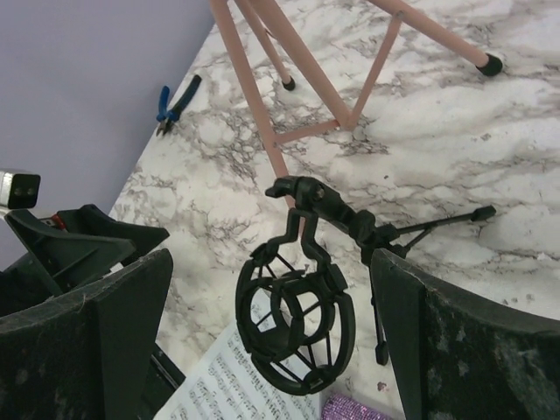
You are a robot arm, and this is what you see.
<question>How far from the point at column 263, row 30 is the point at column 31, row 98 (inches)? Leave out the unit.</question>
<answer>19.6</answer>
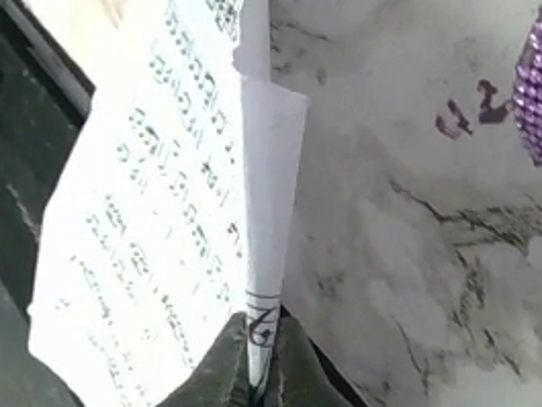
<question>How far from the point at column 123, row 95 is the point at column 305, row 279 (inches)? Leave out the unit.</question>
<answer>3.8</answer>
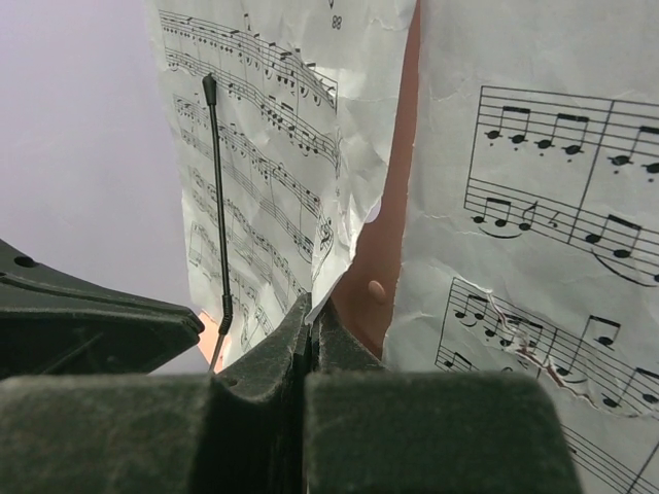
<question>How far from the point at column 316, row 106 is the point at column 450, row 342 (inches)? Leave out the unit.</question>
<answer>3.0</answer>
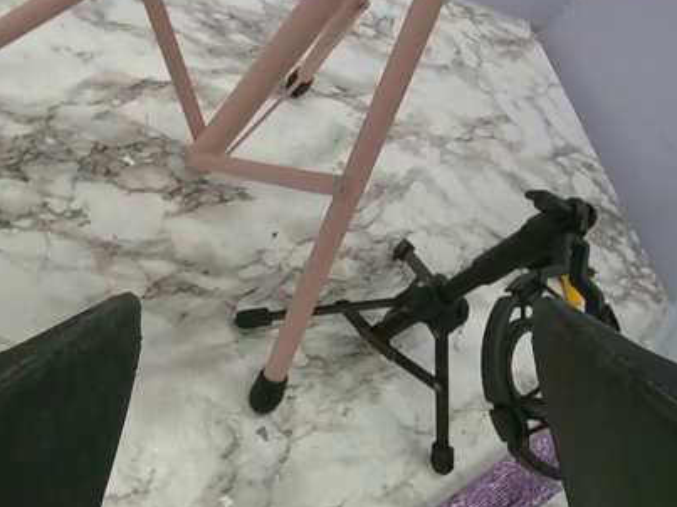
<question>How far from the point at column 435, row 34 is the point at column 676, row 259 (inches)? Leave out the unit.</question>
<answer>16.3</answer>
